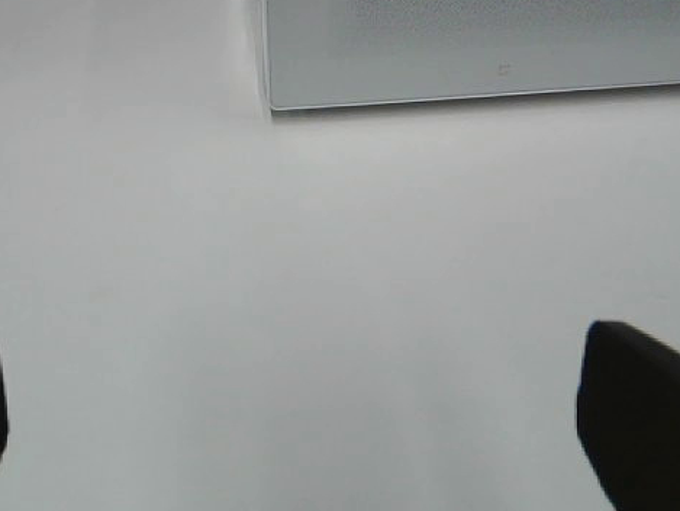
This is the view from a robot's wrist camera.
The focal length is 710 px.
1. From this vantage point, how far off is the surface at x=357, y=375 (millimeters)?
402 mm
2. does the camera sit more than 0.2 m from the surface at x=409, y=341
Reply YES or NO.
YES
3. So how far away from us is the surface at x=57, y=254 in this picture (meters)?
0.445 m
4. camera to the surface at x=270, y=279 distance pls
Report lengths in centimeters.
43.7 cm
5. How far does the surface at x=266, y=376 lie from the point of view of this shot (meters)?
0.399 m
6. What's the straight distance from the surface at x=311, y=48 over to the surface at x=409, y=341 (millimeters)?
202 mm
